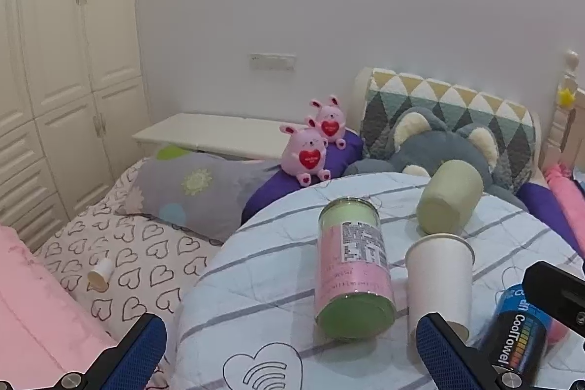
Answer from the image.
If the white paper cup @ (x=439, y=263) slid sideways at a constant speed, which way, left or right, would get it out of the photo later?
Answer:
left
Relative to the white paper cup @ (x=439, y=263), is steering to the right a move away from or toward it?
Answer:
toward
